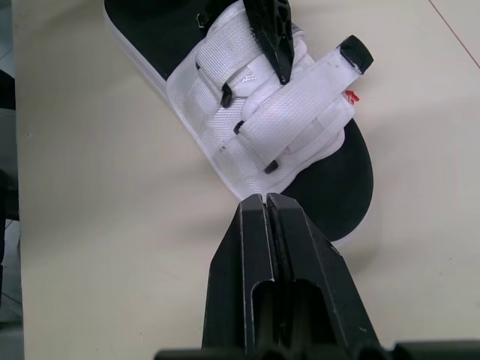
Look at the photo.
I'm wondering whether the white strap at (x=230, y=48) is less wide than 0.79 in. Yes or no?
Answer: No.
